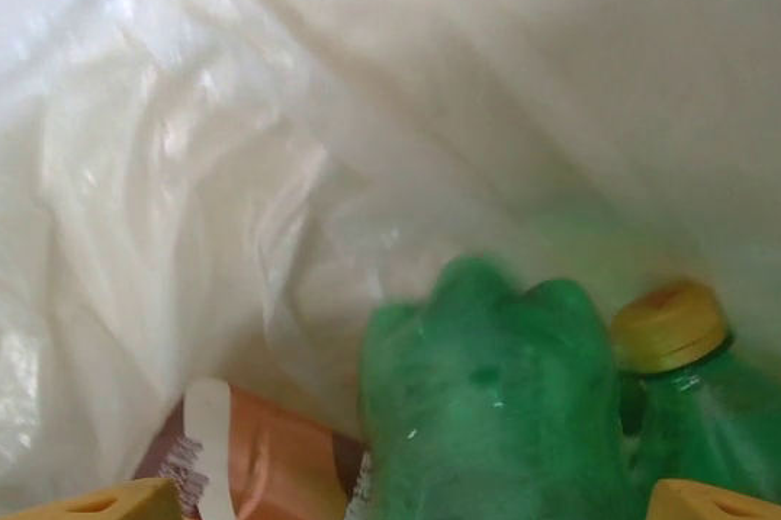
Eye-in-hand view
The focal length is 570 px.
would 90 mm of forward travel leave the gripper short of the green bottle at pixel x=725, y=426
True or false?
false
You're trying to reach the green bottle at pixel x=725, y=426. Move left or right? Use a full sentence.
To center on the green bottle at pixel x=725, y=426, the arm must translate right.
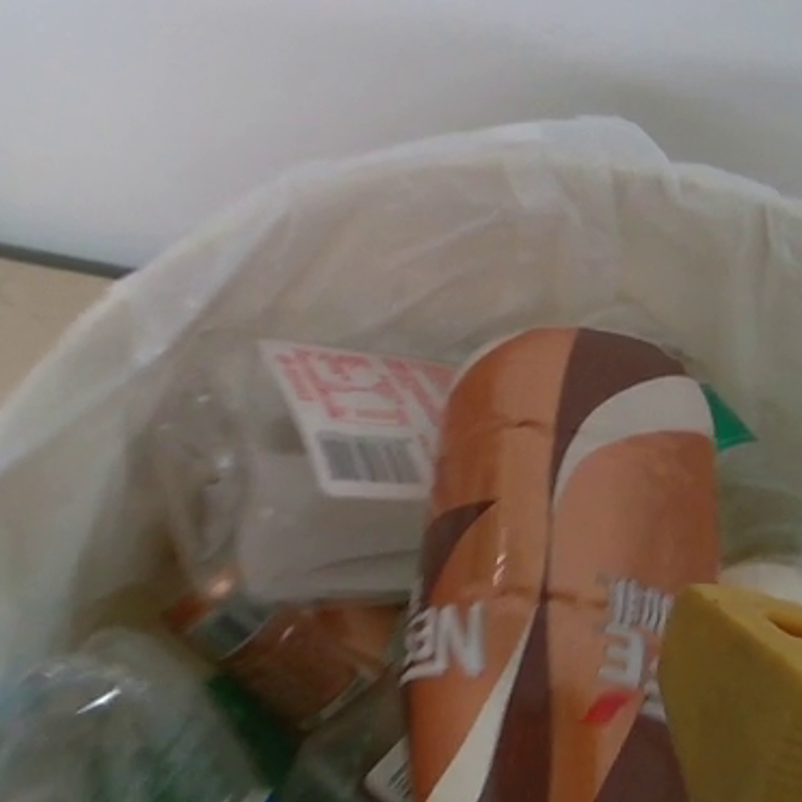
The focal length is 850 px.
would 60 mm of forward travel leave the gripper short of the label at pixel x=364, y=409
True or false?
true
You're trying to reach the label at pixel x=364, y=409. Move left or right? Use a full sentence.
To center on the label at pixel x=364, y=409, the arm must translate right.
